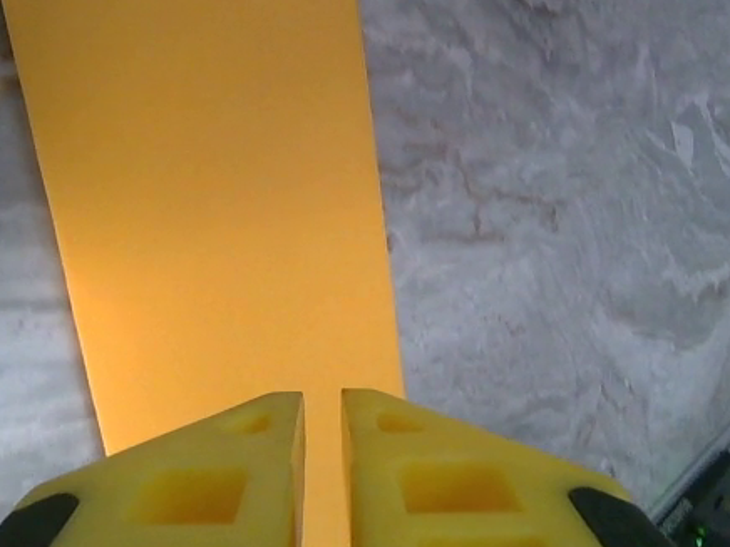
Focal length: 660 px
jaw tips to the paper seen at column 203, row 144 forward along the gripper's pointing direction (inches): 3
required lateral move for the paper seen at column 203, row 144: left
